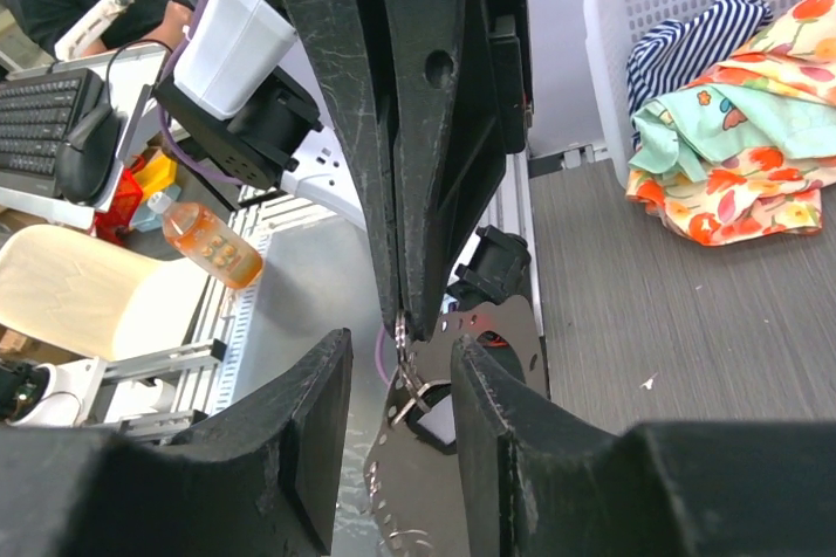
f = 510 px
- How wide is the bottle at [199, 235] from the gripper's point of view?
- Around 7 cm.
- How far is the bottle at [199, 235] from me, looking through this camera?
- Around 76 cm.
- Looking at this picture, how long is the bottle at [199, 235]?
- Around 20 cm.
